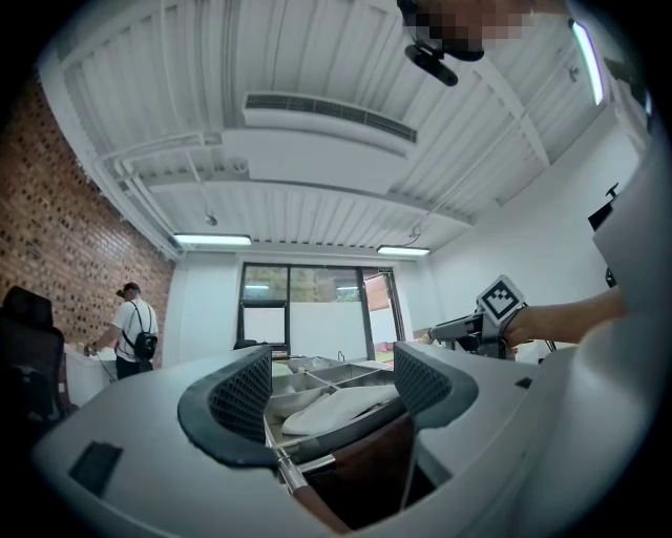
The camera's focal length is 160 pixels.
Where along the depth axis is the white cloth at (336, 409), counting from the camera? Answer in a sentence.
From the look of it, the white cloth at (336, 409) is 31 cm from the camera.
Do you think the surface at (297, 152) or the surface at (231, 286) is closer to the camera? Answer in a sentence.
Of the surface at (297, 152) and the surface at (231, 286), the camera is closer to the surface at (297, 152).
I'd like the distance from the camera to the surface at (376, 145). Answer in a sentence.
In camera coordinates, the surface at (376, 145) has a depth of 119 cm.
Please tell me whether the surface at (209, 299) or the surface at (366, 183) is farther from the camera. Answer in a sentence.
When the surface at (209, 299) and the surface at (366, 183) are compared by camera distance, the farther is the surface at (209, 299).
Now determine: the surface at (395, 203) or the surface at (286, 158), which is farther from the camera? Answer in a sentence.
Between the surface at (286, 158) and the surface at (395, 203), the one that lies farther from the camera is the surface at (395, 203).
